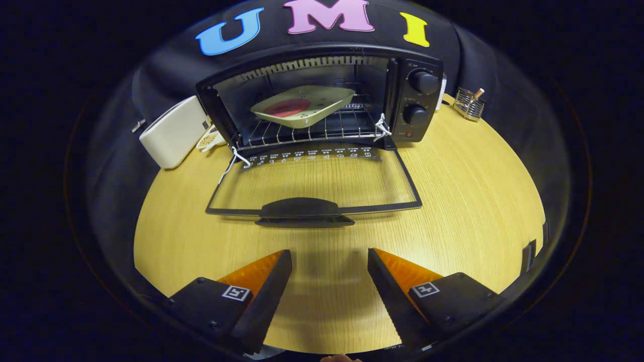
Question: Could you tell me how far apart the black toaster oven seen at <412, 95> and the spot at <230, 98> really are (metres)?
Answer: 0.257 m.

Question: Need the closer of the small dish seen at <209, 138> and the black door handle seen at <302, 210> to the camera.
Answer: The black door handle.

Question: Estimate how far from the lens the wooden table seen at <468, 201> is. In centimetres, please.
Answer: 17.4 cm.

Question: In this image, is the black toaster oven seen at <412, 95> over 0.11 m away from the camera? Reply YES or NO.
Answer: YES.

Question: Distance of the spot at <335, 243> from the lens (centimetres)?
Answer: 17.5 cm.

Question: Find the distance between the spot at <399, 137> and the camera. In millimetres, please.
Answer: 229 mm.

